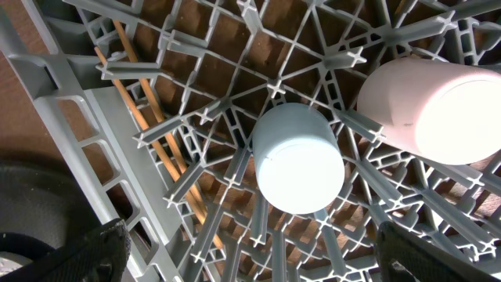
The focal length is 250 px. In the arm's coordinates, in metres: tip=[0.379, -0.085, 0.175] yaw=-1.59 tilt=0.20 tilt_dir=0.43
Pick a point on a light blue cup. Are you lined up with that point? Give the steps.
Light blue cup: pixel (297, 157)
Going straight down, the gripper lands at: (259, 165)
Gap right in the image ≈ 0.025 m
Gap up in the image ≈ 0.006 m
Image right, in the arm's axes = (cos(yaw), sin(yaw)) = (cos(-1.59), sin(-1.59)) = (-0.019, -1.000)
Image up, in the arm's axes = (-sin(yaw), cos(yaw)) = (1.000, -0.019)
Move = gap right × image right + gap up × image up = 0.025 × (-0.019, -1.000) + 0.006 × (1.000, -0.019) = (0.006, -0.025) m
New position = tip + move = (0.379, -0.085) + (0.006, -0.025) = (0.385, -0.110) m
Distance to move = √(0.006² + (-0.025)²) = 0.026 m
Lined up (within 0.02 m)? 0.026 ≥ 0.02, so no
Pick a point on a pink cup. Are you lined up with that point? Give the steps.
Pink cup: pixel (427, 103)
Going straight down, the gripper lands at: (259, 165)
Gap right in the image ≈ 0.098 m
Gap up in the image ≈ 0.042 m
Image right, in the arm's axes = (cos(yaw), sin(yaw)) = (cos(-1.59), sin(-1.59)) = (-0.019, -1.000)
Image up, in the arm's axes = (-sin(yaw), cos(yaw)) = (1.000, -0.019)
Move = gap right × image right + gap up × image up = 0.098 × (-0.019, -1.000) + 0.042 × (1.000, -0.019) = (0.040, -0.099) m
New position = tip + move = (0.379, -0.085) + (0.040, -0.099) = (0.419, -0.184) m
Distance to move = √(0.040² + (-0.099)²) = 0.107 m
Lined up (within 0.02 m)? 0.107 ≥ 0.02, so no
